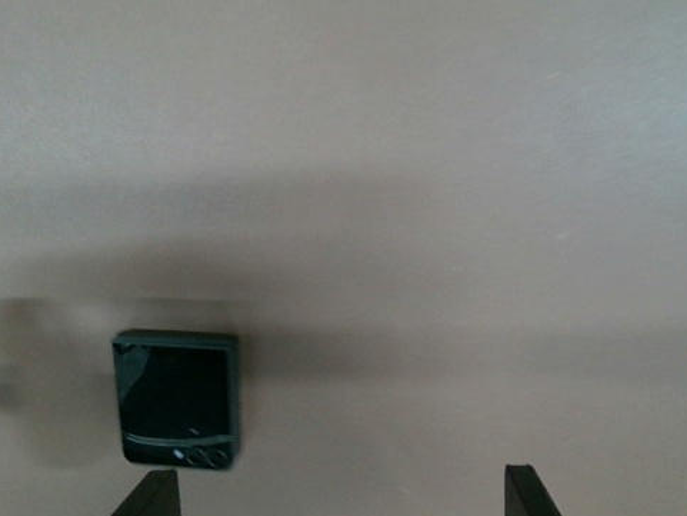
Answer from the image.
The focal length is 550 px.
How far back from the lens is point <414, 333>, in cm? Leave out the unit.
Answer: 31.6
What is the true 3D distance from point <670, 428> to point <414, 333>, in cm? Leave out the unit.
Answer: 15.8
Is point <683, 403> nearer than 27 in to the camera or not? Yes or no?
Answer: Yes
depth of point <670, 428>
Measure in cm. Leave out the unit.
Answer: 30.2
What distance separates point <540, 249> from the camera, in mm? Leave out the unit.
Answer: 296
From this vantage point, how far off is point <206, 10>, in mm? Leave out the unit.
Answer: 301
